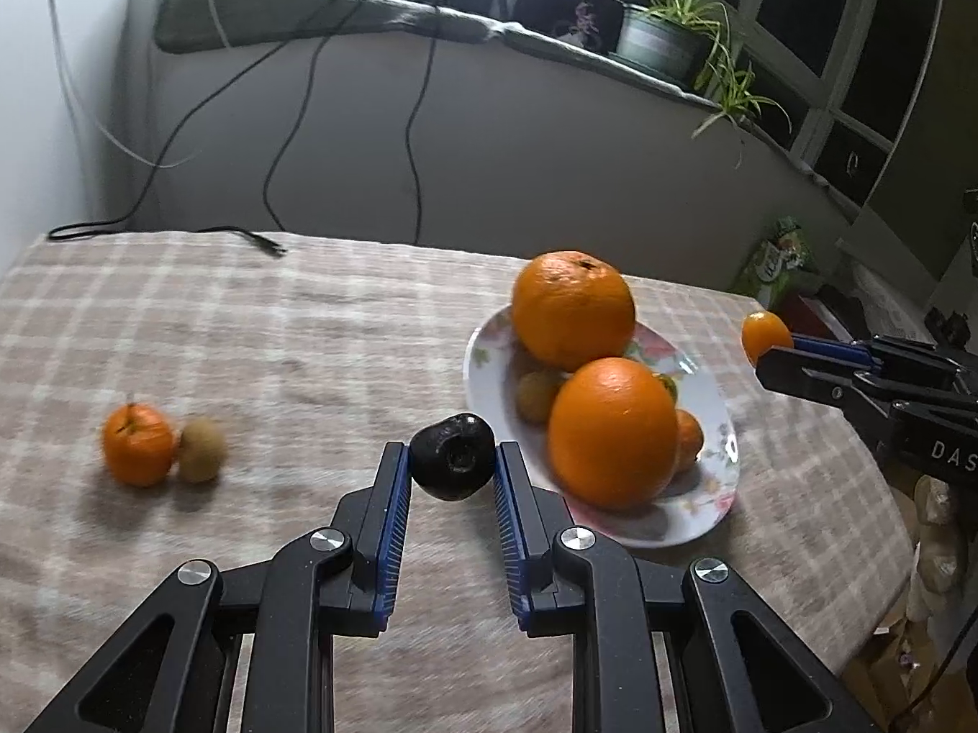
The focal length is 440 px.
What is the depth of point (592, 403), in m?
0.190
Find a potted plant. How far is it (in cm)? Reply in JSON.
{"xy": [663, 39], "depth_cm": 52.8}
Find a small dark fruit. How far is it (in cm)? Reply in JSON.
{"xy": [453, 456], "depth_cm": 11.4}
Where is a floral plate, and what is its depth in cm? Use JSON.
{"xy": [706, 511], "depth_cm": 19.3}
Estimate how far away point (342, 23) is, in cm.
40.8
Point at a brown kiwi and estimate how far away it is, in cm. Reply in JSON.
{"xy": [201, 450], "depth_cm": 16.9}
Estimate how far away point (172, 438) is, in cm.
16.8
